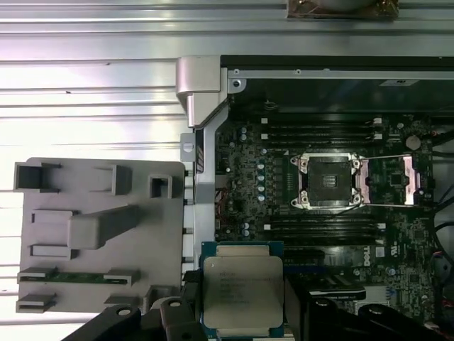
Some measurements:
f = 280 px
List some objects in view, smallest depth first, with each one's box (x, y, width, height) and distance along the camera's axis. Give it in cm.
1. green computer motherboard: [216, 107, 219, 216]; 37.3 cm
2. open computer chassis: [177, 56, 277, 267]; 37.4 cm

